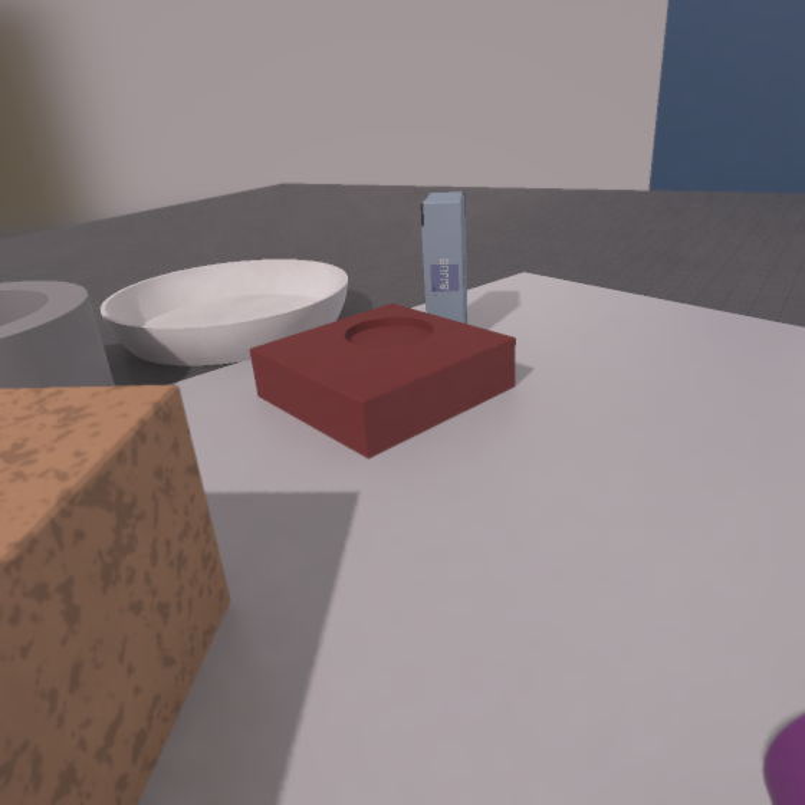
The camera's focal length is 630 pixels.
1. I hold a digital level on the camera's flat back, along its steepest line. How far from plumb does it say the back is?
26 deg.
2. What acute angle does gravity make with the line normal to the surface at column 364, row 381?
0 deg.
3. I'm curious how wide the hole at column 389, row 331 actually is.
3.9 centimeters.
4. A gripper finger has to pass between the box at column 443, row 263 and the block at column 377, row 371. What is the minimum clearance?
0.8 centimeters.
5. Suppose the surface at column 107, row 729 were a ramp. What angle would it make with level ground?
90 deg.
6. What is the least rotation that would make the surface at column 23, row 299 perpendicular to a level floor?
0 deg.
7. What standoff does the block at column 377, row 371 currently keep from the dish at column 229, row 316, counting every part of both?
3.0 centimeters.
